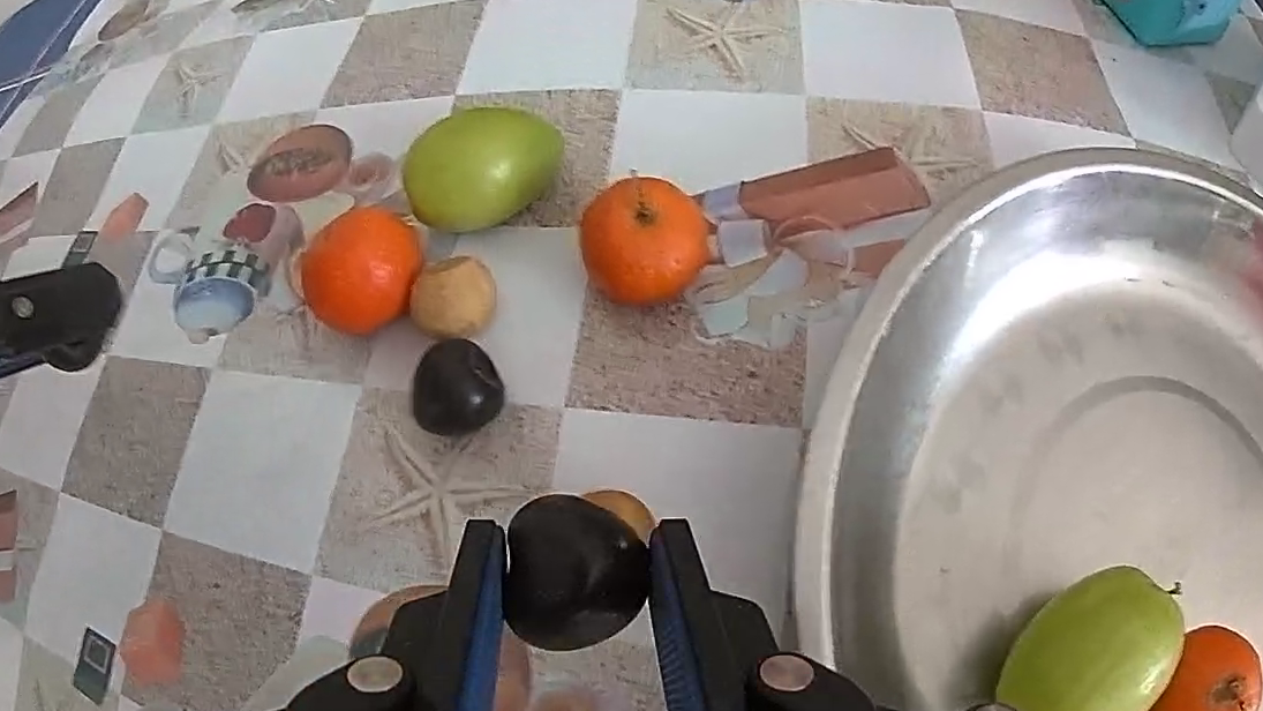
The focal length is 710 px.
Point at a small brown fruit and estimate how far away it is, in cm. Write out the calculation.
Position in the image: (455, 297)
Endpoints: (410, 297), (496, 297)
Span in the image = 496 - 410 = 86 px
Real span: about 2.5 cm
Distance = focal length * real span / span in the image = 710 * 2.5 / 86 = 20.6 cm
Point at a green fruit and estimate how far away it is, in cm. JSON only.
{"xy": [481, 167], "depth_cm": 20.8}
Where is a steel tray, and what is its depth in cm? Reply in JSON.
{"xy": [1150, 260], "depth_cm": 16.8}
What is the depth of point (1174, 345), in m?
0.162
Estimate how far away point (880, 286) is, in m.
0.161
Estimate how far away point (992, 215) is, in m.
0.163
